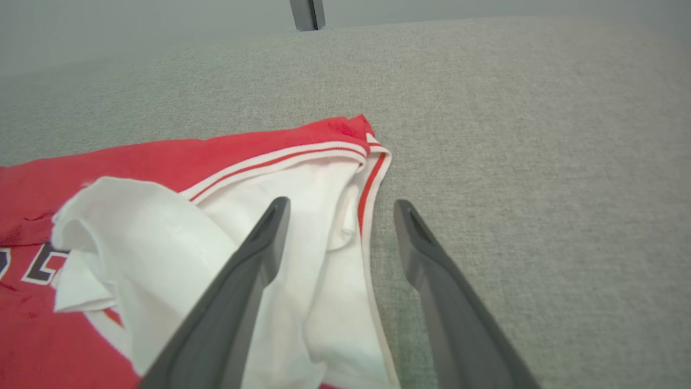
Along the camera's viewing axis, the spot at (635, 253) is 0.114 metres out.
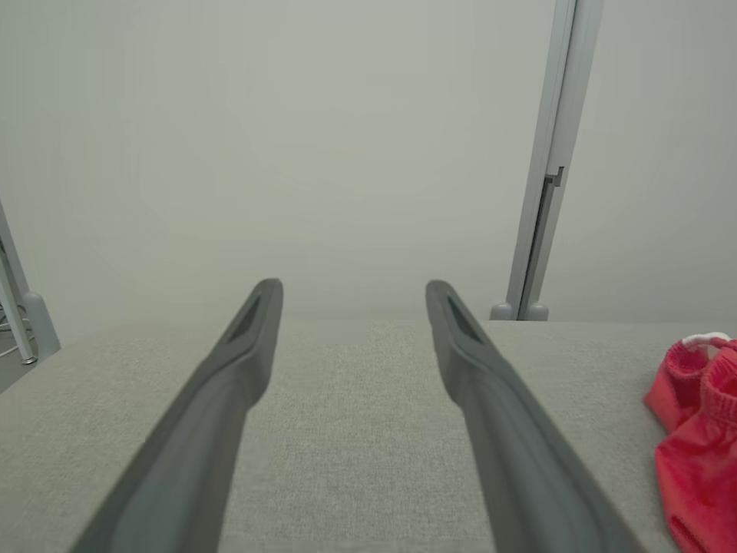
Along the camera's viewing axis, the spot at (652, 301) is 0.731 metres out.
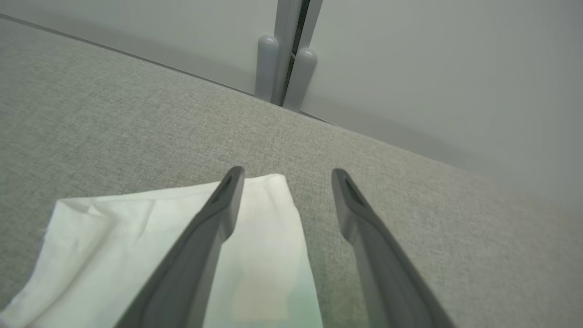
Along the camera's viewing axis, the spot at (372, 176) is 0.159 metres out.
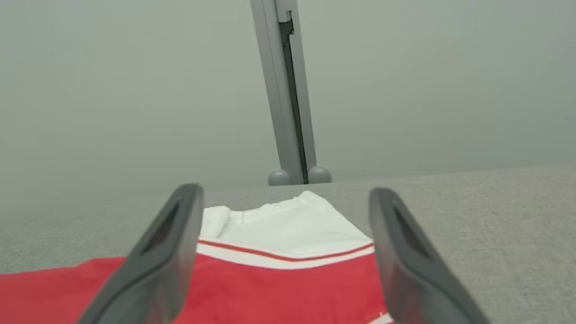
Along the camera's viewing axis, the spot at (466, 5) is 0.587 metres out.
